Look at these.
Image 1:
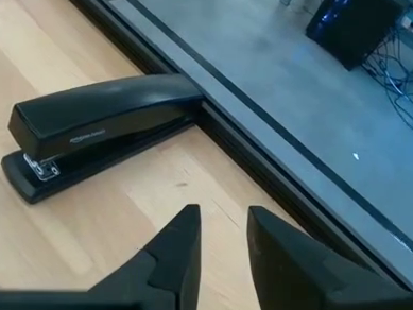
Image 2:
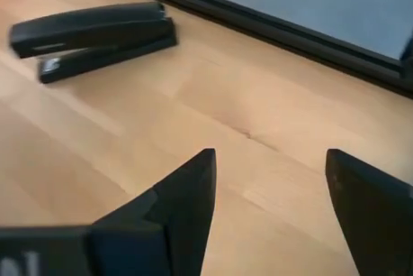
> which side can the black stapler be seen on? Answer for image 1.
left
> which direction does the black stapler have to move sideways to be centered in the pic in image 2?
right
